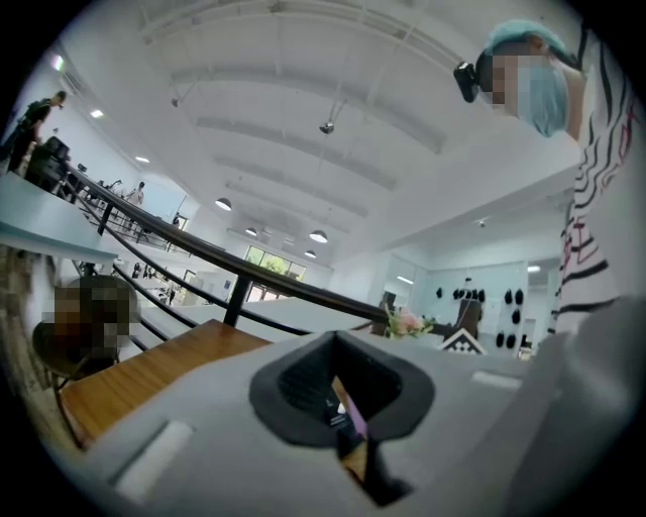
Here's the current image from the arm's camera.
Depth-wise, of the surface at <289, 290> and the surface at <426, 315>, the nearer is the surface at <289, 290>.
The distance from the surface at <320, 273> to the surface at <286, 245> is 5.6 ft.
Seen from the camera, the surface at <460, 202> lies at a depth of 5.5 ft.
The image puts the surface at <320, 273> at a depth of 18.7 ft.
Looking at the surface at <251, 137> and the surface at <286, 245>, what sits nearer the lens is the surface at <251, 137>.
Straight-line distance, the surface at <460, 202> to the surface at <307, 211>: 15.2 ft.
